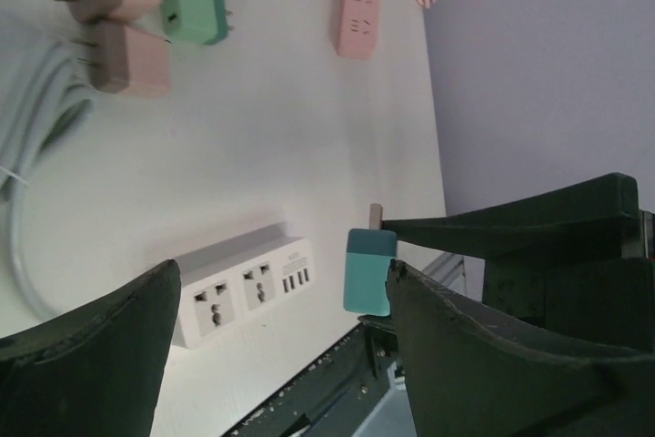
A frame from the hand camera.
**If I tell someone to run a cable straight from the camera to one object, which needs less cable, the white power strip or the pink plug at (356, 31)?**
The white power strip

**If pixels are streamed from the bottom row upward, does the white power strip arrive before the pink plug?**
Yes

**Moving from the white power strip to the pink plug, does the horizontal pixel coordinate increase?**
Yes

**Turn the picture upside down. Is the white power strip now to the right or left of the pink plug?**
Right

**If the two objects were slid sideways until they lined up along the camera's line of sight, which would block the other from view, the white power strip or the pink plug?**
The white power strip

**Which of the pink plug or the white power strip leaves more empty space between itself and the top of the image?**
The white power strip

